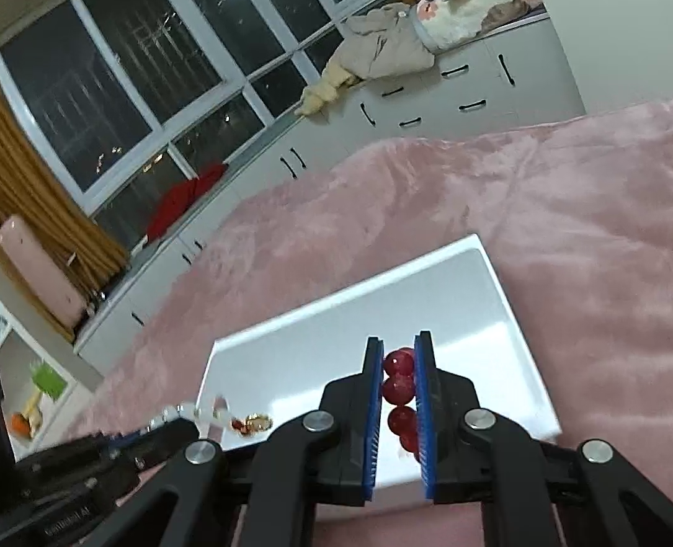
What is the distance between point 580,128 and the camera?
17.09 inches

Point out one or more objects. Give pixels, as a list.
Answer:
- red bead bracelet (399,386)

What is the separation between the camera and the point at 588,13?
615 millimetres

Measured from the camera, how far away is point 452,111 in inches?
58.49

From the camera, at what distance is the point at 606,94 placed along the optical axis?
749 mm

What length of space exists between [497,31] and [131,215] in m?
2.073

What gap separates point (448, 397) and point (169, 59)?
262.6 centimetres

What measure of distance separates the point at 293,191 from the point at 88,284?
54.99 inches

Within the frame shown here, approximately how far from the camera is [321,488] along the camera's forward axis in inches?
2.74

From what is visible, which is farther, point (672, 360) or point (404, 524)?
point (404, 524)

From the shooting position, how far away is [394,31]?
1368mm

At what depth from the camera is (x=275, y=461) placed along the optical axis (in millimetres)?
70

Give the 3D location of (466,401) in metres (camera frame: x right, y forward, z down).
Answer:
(0.032, 0.088, 0.033)

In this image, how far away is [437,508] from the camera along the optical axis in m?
0.239

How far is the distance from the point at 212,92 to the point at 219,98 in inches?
2.56

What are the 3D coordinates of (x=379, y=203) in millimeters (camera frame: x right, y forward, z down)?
(69, 617, -116)

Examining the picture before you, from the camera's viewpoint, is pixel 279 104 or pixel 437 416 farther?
pixel 279 104

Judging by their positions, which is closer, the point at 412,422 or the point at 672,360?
the point at 412,422
